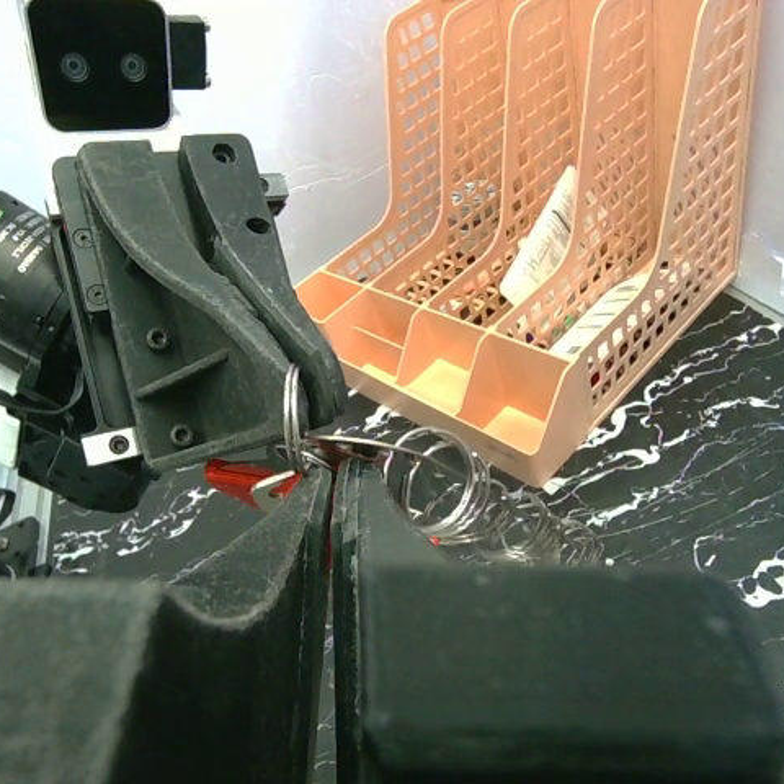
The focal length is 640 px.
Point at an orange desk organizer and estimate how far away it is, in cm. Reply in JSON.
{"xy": [626, 90], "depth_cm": 53.6}
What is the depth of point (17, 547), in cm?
64.0
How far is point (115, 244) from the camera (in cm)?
19.0
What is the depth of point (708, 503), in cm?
45.9
